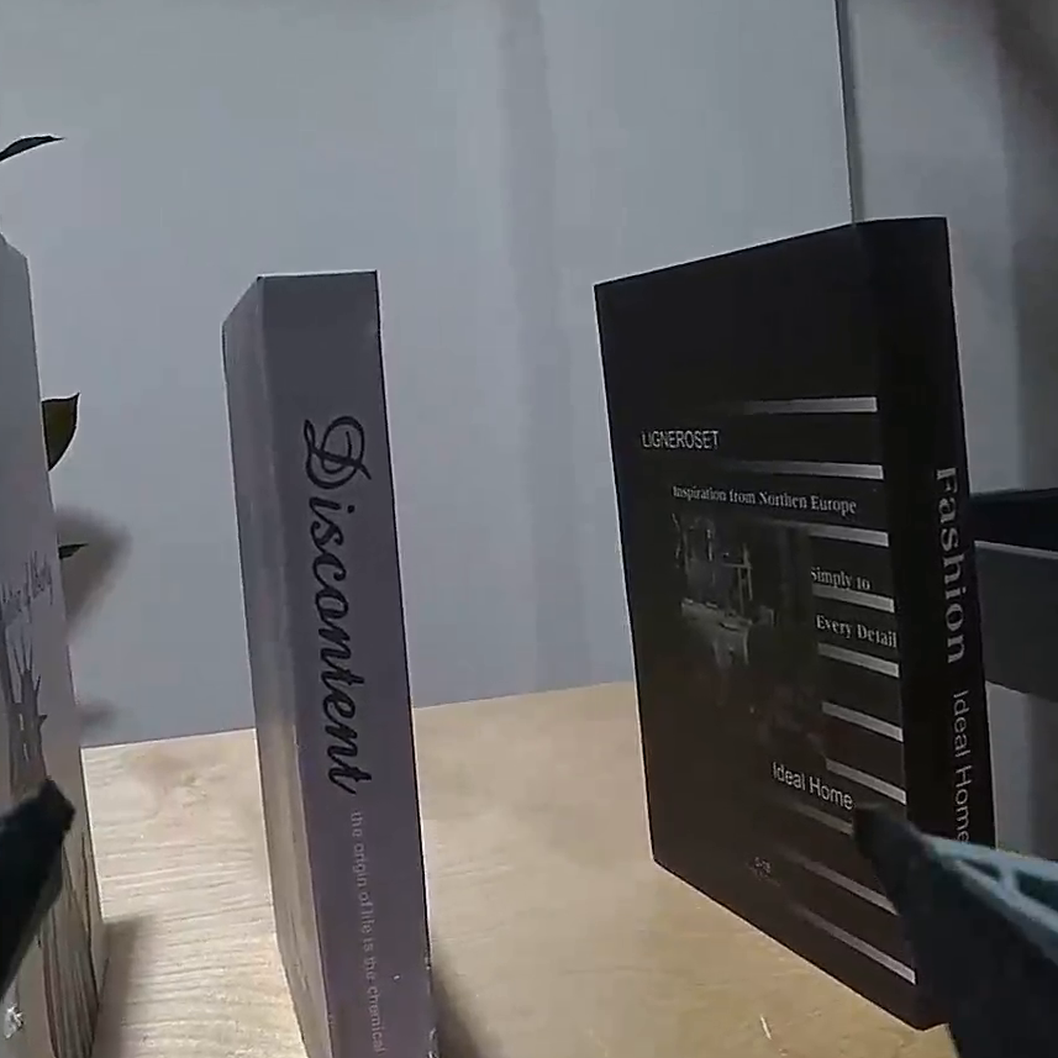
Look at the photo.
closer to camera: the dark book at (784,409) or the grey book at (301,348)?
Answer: the grey book
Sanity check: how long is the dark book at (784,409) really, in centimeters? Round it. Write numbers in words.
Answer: twenty-five centimetres
